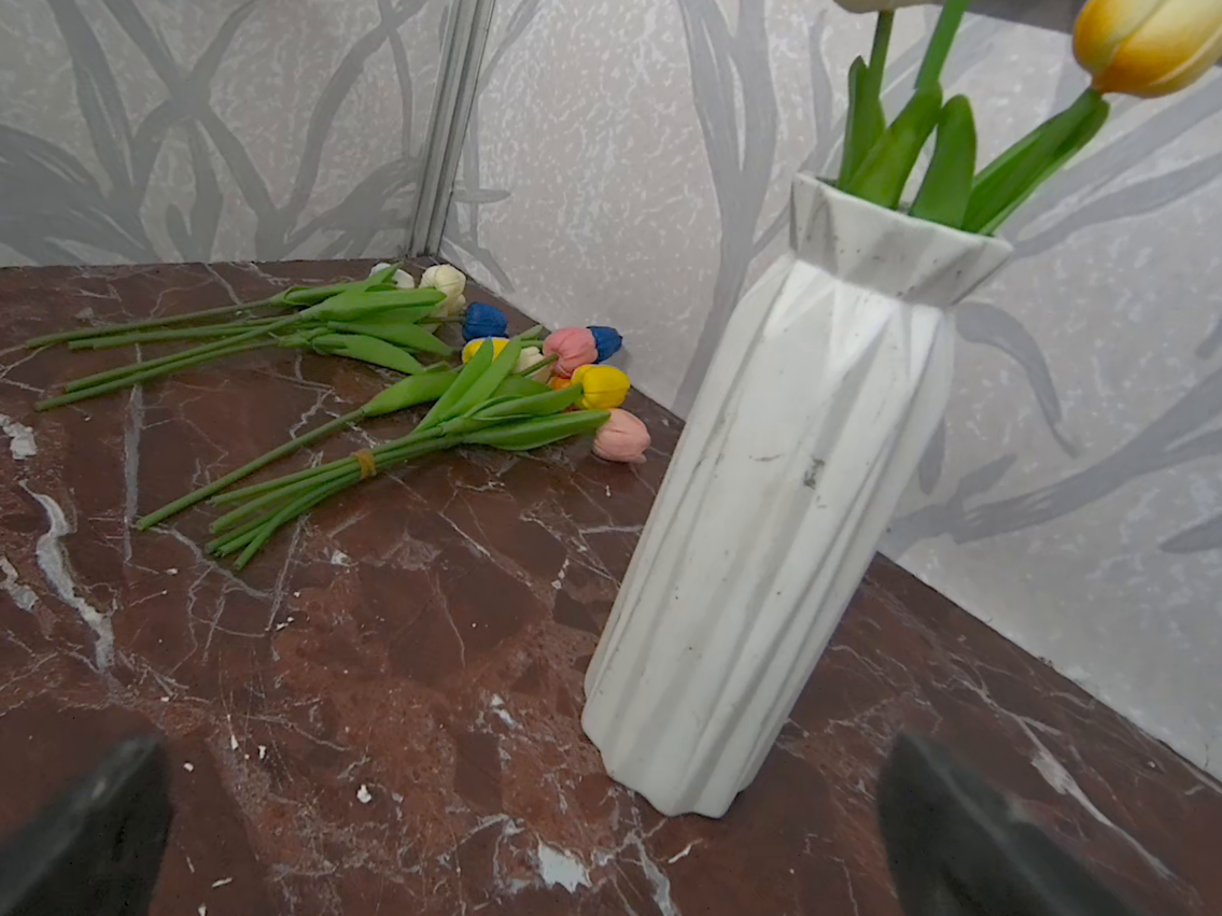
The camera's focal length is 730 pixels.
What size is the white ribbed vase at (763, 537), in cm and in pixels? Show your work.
Real span ≈ 23.5 cm
Opposite edges: (651, 800), (901, 214)
Apparent span = √((901 − 651)² + (800 − 214)²) = 637 px
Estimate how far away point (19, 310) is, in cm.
50.5
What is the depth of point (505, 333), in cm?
65.8
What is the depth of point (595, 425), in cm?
53.7
